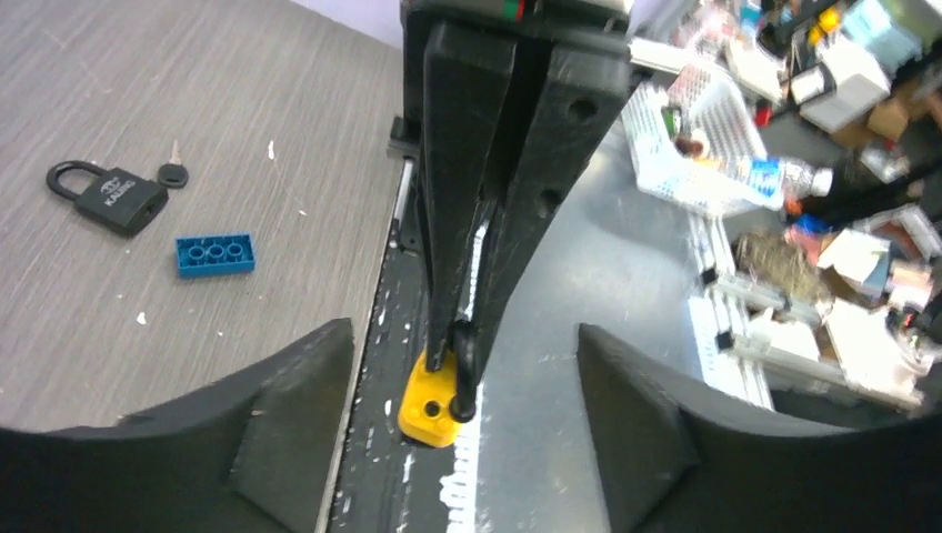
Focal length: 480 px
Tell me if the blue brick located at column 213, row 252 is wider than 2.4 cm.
Yes
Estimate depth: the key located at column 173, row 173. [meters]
0.478 m, roughly.
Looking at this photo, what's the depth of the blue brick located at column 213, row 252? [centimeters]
Close to 44.8 cm.
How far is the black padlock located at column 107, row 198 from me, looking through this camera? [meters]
Depth: 0.422 m.
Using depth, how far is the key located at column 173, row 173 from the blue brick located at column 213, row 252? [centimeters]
10.3 cm
